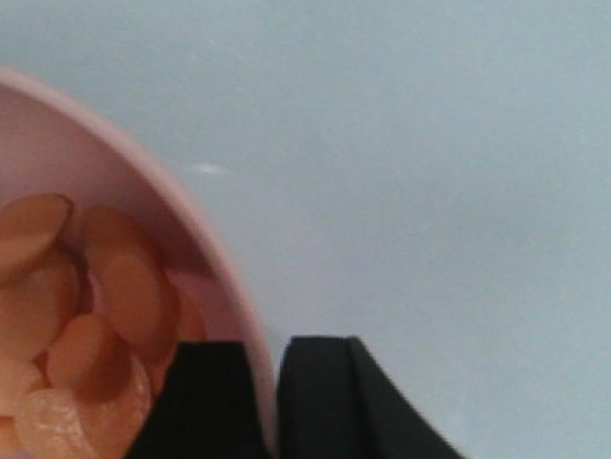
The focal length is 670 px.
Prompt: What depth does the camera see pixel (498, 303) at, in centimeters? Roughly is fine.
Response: 19 centimeters

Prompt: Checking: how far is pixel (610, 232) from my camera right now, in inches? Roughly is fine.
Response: 8 inches

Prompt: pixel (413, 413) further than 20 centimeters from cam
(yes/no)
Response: no

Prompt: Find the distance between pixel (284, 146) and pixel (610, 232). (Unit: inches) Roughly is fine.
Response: 4 inches

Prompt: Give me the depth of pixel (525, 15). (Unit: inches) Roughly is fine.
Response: 8 inches

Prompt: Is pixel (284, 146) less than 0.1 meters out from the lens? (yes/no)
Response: no

